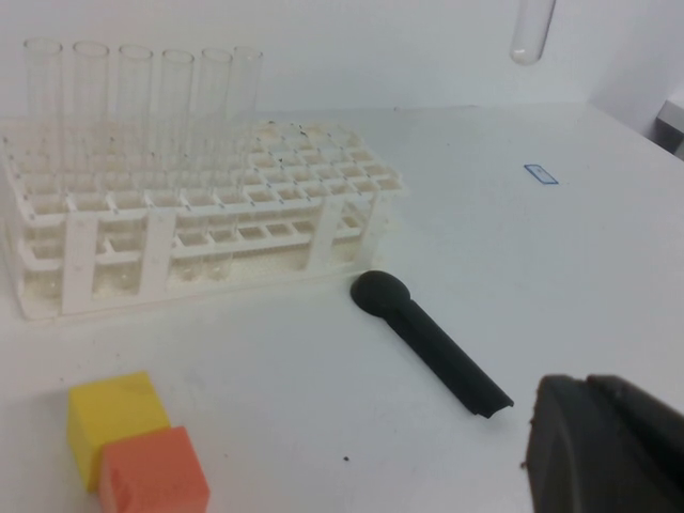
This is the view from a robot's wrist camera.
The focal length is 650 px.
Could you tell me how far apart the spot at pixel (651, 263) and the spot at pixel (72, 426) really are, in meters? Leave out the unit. 0.50
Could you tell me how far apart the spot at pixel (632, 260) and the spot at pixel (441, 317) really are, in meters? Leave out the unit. 0.23
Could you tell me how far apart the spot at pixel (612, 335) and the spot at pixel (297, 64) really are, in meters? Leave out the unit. 0.38
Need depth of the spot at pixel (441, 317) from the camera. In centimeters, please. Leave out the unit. 45
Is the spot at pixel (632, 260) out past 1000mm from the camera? No.
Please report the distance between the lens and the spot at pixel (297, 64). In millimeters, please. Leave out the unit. 636
